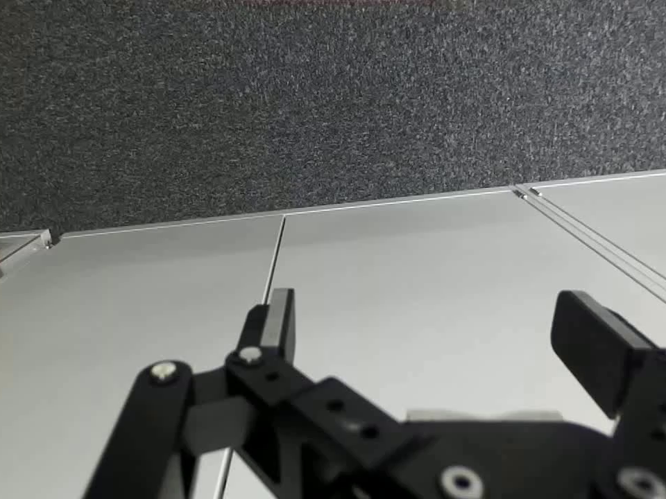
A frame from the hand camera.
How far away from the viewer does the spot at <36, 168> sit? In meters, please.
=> 1.286 meters
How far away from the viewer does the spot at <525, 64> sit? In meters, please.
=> 1.217 meters
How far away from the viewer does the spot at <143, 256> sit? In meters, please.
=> 1.138 meters
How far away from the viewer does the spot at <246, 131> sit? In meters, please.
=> 1.265 meters
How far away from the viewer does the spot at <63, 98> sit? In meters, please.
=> 1.219 meters
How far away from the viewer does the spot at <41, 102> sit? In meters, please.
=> 1.222 meters
